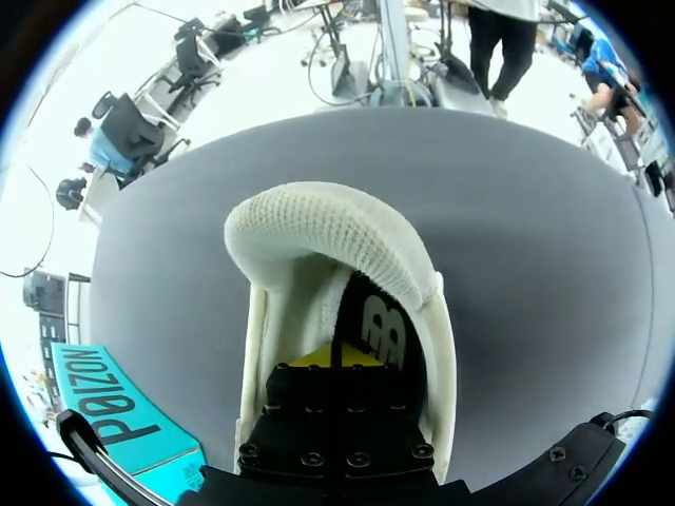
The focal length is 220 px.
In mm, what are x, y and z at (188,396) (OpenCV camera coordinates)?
(-165, 151, 167)

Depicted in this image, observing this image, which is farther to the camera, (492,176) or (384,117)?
(384,117)

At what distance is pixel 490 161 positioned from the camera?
0.143m

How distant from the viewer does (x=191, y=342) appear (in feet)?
0.581

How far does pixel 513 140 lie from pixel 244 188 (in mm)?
268

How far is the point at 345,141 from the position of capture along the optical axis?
7.06 inches

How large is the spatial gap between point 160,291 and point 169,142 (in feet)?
8.953

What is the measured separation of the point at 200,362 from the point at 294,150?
0.739 ft

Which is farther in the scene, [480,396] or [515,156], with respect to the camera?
[515,156]

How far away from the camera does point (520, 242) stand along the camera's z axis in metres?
0.125

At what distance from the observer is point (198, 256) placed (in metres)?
0.194

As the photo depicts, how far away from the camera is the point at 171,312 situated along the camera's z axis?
0.630 ft

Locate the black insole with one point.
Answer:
(386,329)

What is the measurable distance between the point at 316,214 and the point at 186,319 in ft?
0.658

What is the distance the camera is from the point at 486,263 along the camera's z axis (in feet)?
0.428

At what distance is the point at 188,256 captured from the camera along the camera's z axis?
0.199 metres

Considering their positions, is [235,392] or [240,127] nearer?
[235,392]

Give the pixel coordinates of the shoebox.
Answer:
(117, 421)

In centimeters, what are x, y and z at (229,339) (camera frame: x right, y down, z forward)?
(-9.4, 6.9, 16.6)
